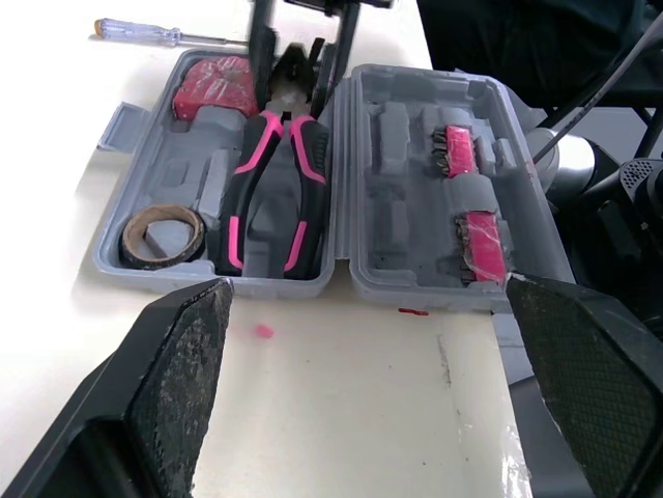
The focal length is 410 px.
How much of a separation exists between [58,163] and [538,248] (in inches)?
11.71

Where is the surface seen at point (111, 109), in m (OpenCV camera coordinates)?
(-0.158, -0.101, 0.281)

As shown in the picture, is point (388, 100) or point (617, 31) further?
point (617, 31)

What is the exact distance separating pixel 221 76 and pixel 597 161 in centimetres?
32.7

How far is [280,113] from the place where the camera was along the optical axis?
0.784 ft

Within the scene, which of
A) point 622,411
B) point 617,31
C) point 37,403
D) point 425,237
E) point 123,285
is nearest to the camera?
point 622,411

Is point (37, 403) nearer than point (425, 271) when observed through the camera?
Yes

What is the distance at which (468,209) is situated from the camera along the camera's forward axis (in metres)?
0.239

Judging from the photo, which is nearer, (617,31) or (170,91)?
(170,91)

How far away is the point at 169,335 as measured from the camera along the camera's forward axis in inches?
2.63

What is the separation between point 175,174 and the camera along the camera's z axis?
245 mm

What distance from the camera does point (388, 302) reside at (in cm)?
20.8

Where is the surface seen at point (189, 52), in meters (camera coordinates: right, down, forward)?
(-0.110, -0.151, 0.300)

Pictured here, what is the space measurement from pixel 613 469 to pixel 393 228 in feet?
0.596

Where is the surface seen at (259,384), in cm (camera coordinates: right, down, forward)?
(-3.5, 6.1, 18.8)

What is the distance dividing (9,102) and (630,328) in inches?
14.45

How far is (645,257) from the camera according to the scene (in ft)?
0.816

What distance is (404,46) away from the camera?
362mm

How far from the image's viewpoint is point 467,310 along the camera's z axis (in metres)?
0.223

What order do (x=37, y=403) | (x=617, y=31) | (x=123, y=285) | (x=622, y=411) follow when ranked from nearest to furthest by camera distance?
(x=622, y=411)
(x=37, y=403)
(x=123, y=285)
(x=617, y=31)

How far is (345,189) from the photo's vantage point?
9.59 inches

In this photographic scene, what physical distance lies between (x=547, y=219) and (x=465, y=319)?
3.26 inches

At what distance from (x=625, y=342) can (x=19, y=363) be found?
0.226 meters
